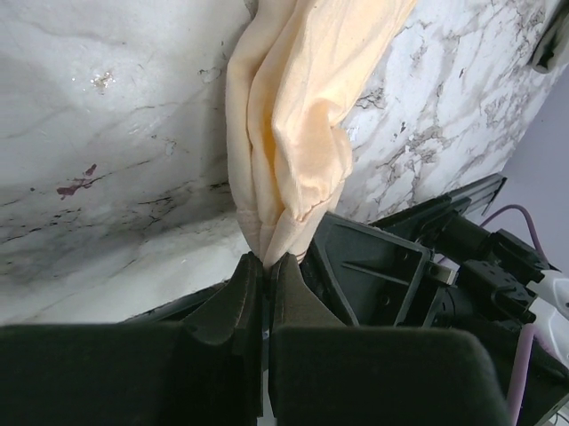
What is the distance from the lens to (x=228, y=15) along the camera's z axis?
117mm

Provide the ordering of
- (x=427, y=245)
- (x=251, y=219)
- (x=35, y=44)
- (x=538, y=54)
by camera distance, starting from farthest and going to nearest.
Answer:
(x=427, y=245)
(x=538, y=54)
(x=251, y=219)
(x=35, y=44)

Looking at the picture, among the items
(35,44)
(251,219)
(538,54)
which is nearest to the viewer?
(35,44)

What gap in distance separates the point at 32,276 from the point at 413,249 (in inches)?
7.31

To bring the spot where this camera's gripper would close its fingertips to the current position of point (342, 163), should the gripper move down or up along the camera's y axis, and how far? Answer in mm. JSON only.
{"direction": "up", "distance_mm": 41}

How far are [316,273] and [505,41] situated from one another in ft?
0.978

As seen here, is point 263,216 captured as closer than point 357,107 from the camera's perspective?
Yes

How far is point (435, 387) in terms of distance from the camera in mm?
30

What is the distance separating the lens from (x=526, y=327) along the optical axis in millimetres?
268

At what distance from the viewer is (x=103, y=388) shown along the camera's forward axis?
0.030 m

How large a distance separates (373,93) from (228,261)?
131mm

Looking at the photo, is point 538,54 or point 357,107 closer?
point 357,107

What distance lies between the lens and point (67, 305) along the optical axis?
0.135m

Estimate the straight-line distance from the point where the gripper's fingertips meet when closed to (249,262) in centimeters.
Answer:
2.4

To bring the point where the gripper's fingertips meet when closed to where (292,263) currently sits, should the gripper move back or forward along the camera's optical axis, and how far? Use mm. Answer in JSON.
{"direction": "back", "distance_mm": 22}

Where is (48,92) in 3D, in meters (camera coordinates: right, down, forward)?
(-0.065, -0.034, 0.093)

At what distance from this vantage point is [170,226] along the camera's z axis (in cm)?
15.1

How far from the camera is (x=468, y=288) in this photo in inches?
11.91

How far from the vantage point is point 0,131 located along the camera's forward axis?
9.1 centimetres

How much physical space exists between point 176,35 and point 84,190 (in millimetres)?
59

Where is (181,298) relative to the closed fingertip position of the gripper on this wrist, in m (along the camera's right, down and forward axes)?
(-0.049, 0.024, 0.035)

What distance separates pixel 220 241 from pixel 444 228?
1.301ft

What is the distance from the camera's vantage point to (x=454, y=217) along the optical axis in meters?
0.489

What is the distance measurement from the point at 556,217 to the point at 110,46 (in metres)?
0.803

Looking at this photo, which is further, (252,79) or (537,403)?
(537,403)

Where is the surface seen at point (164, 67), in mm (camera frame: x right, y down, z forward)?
(-40, -48, 111)

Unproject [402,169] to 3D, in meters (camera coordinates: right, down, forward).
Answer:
(0.100, -0.042, 0.304)
